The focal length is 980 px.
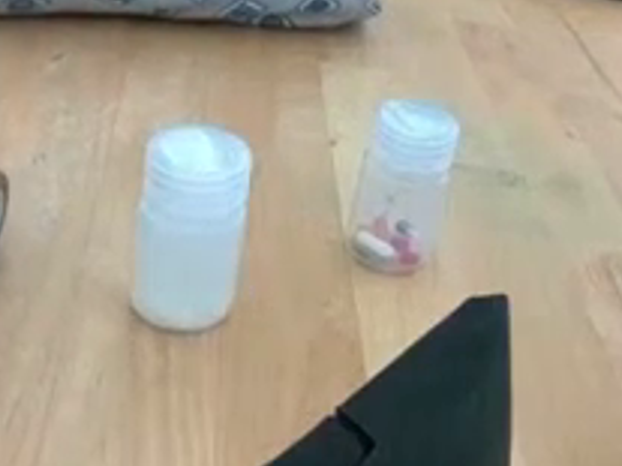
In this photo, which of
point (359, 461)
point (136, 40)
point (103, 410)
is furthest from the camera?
point (136, 40)

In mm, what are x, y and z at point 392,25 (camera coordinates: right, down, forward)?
(52, -130, 604)

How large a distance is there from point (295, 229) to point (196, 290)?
78 millimetres

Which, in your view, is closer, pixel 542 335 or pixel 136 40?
pixel 542 335

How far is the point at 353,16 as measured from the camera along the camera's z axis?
563mm

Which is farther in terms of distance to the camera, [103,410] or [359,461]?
[103,410]

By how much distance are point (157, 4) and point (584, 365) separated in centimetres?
29.9

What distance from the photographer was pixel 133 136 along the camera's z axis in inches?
17.28

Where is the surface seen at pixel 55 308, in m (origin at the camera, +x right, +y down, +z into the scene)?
(-0.080, 0.024, 0.340)

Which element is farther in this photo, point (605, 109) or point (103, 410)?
point (605, 109)

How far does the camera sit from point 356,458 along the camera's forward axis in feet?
0.223

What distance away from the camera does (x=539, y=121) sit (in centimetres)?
52.2

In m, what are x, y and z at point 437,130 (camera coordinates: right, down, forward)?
(0.047, -0.038, 0.358)

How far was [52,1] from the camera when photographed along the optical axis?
506 millimetres

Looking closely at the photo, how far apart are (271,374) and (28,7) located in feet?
0.885

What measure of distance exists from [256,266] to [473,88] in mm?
226

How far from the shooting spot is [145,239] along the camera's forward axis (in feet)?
1.070

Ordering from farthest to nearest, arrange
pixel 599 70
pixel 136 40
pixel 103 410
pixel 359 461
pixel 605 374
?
1. pixel 599 70
2. pixel 136 40
3. pixel 605 374
4. pixel 103 410
5. pixel 359 461

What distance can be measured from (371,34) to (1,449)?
1.201 ft

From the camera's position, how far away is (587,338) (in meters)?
0.368

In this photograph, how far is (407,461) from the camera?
0.067 m

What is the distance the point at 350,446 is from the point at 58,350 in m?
0.267

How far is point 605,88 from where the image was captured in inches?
22.93
